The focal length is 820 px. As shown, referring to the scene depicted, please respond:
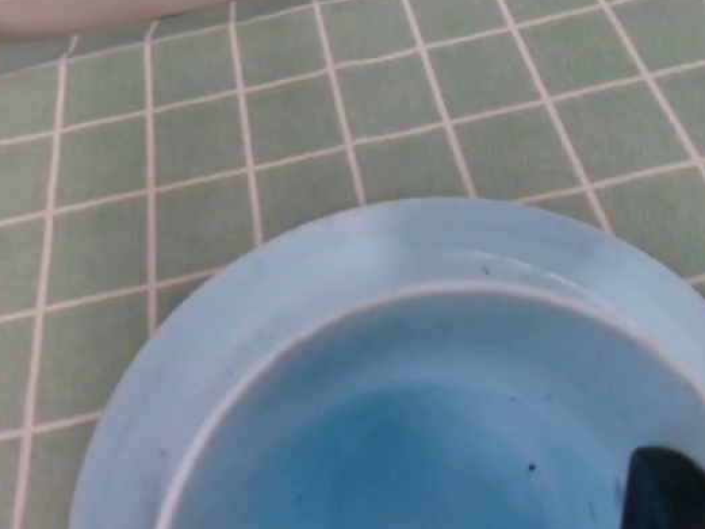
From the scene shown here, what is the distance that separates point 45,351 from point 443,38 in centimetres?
19.9

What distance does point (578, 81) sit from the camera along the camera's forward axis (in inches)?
12.38

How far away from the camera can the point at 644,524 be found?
0.102m

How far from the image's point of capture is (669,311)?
234 mm

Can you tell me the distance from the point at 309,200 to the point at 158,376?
9.0 centimetres

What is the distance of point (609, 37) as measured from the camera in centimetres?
32.8

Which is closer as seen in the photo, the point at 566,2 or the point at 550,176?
the point at 550,176

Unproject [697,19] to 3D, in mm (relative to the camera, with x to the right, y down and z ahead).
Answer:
(137, -97, 327)

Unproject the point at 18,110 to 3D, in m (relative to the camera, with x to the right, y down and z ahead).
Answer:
(-0.141, -0.065, 0.353)

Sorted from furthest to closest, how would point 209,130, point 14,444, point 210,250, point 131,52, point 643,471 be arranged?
point 131,52
point 209,130
point 210,250
point 14,444
point 643,471

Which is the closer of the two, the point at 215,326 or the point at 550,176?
the point at 215,326

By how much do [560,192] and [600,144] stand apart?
27 mm

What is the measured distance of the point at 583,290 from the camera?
24.5 centimetres

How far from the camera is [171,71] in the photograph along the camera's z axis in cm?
35.5

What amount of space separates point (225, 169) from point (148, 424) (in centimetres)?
11.5

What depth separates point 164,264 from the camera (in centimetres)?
28.5

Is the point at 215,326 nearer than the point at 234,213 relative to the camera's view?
Yes

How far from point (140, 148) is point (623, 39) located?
19.5 centimetres

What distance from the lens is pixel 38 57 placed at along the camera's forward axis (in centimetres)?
38.3

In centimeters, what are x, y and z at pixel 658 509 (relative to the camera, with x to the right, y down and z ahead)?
(3.5, 2.8, 9.4)

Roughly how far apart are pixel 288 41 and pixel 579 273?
0.580 ft

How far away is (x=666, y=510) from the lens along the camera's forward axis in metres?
0.092

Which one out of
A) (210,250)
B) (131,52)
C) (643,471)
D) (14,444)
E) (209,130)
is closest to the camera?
(643,471)
